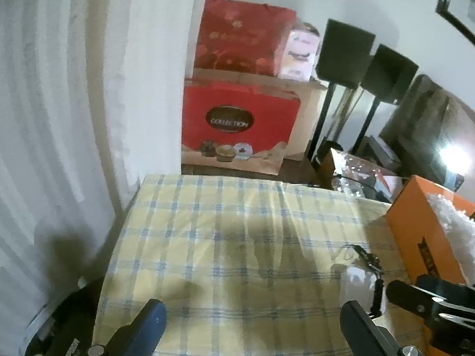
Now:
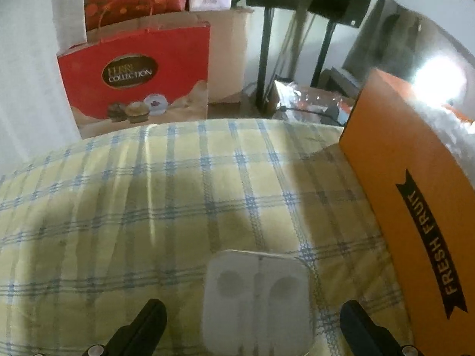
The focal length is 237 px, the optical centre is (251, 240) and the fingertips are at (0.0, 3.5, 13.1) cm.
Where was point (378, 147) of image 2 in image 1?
[409, 223]
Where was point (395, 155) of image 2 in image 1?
[417, 228]
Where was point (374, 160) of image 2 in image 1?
[406, 229]
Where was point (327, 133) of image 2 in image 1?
[379, 208]
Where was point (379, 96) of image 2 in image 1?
[414, 195]
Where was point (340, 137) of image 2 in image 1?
[386, 211]
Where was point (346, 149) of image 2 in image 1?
[389, 220]
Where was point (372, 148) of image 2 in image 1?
[406, 223]
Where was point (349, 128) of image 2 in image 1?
[394, 209]
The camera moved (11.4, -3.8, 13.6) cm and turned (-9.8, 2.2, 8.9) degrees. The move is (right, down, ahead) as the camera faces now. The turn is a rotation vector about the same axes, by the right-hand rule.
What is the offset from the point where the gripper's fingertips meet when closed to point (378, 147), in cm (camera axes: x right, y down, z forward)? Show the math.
Match in image 1: (409, 223)
Lens distortion: too large to triangulate
Depth ≈ 15.9 cm
Right of the camera ≈ 10.2 cm
Down from the camera ≈ -7.5 cm
From the fingertips = (right, down, depth) - fingertips = (10.2, -7.5, 15.9) - (0.0, 3.5, 13.1) = (10.2, -11.0, 2.8) cm
Would closing now pinch that exact spot? no
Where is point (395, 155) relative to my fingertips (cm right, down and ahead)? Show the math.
Match in image 1: (417, 228)
Lens distortion: too large to triangulate
Depth ≈ 14.1 cm
Right of the camera ≈ 10.4 cm
Down from the camera ≈ -6.2 cm
From the fingertips = (right, down, depth) - fingertips = (10.4, -6.2, 14.1) - (0.0, 3.5, 13.1) = (10.4, -9.7, 1.0) cm
Would closing now pinch that exact spot? no
